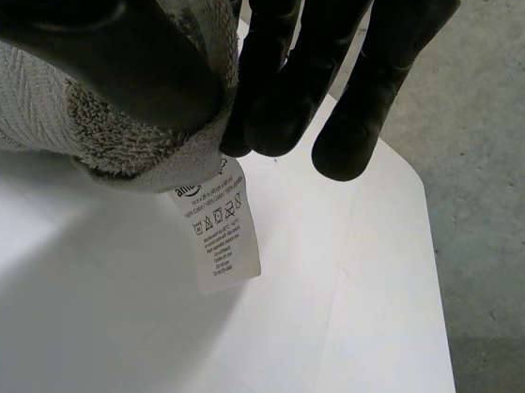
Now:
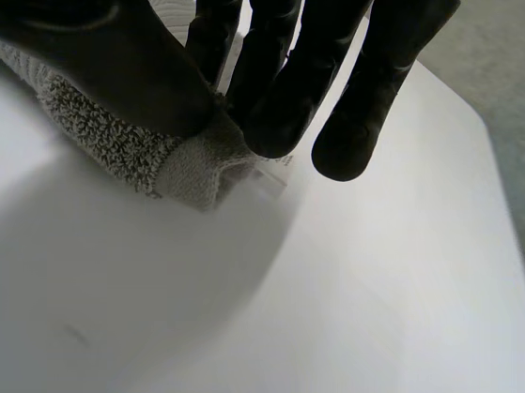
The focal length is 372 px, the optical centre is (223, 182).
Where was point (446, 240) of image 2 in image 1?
[365, 325]
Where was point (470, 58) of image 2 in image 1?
[408, 121]
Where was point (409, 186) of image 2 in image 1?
[331, 269]
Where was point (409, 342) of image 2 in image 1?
out of view
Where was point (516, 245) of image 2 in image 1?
[441, 316]
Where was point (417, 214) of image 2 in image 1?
[336, 300]
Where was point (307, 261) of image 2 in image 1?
[202, 379]
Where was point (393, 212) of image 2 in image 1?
[310, 303]
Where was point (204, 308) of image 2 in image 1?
out of view
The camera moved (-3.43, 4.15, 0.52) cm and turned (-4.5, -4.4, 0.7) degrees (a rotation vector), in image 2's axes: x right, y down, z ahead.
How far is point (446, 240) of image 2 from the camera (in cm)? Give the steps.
Same point in image 1: (365, 325)
Lens distortion: small
With the camera's turn undone = (365, 325) rotated by (4.5, 4.4, -0.7) degrees = (396, 295)
Parallax in y = 295 - 240 = 55 px
Pixels from centre = 295 - 182 = 113 px
Depth = (focal length × move down - pixels from centre × move ahead) / parallax = (372 × 4.15 - 113 × 0.52) / 55 = (1543.8 - 58.76) / 55 = 1485.04 / 55 = 27.0 cm
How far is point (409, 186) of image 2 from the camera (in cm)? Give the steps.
Same point in image 1: (331, 269)
Lens distortion: small
With the camera's turn undone = (331, 269) rotated by (4.5, 4.4, -0.7) degrees = (362, 239)
Parallax in y = 239 - 186 = 53 px
Pixels from centre = 239 - 182 = 57 px
Depth = (focal length × move down - pixels from centre × move ahead) / parallax = (372 × 4.15 - 57 × 0.52) / 53 = (1543.8 - 29.64) / 53 = 1514.16 / 53 = 28.6 cm
